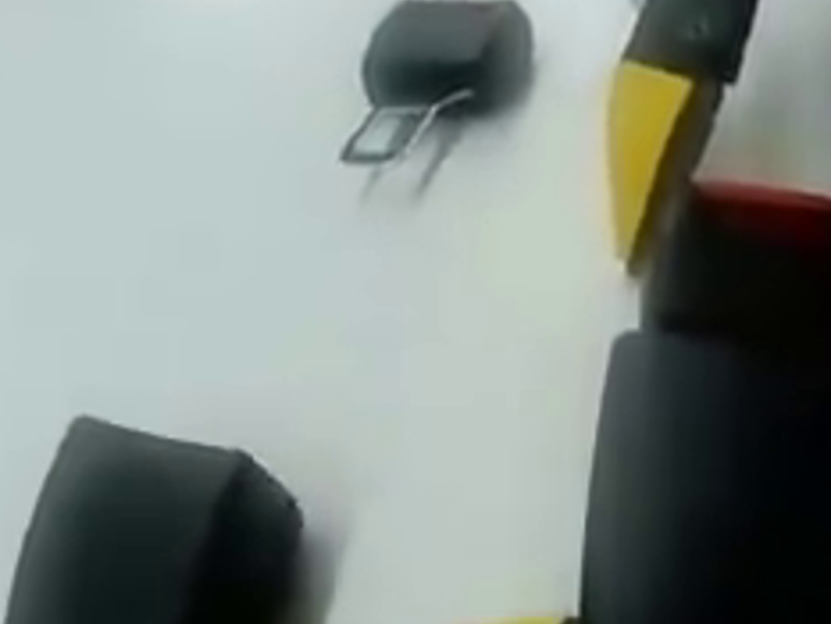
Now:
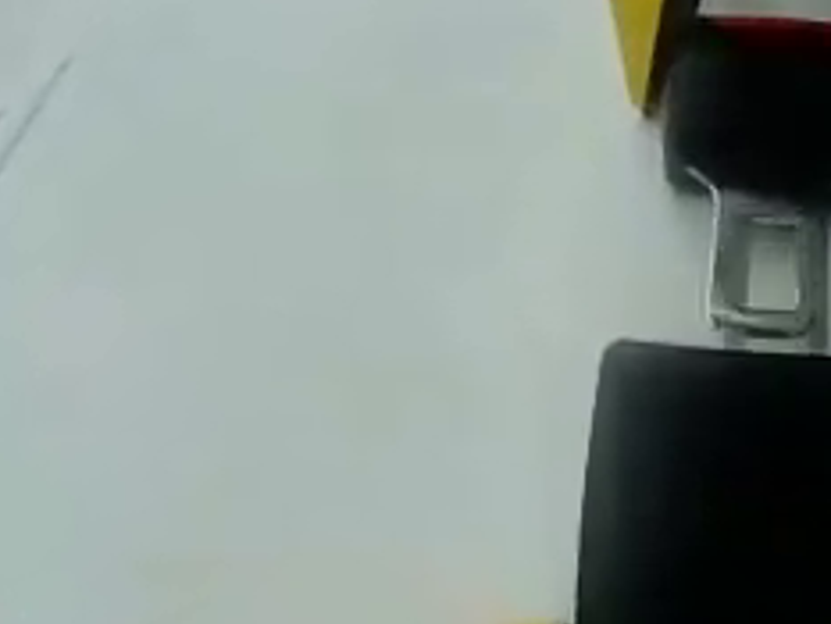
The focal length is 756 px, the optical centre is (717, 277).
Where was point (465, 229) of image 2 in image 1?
[114, 296]
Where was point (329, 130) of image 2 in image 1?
[67, 208]
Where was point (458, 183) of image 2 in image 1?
[124, 259]
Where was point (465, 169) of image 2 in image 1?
[134, 248]
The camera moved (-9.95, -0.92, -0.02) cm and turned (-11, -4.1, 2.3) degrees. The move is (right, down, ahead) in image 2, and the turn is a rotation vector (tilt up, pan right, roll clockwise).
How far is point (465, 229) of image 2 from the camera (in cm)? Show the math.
Match in image 1: (114, 296)
Lens distortion: too large to triangulate
Estimated depth ≈ 17.7 cm
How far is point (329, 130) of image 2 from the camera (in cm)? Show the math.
Match in image 1: (67, 208)
Lens distortion: too large to triangulate
Estimated depth ≈ 19.8 cm
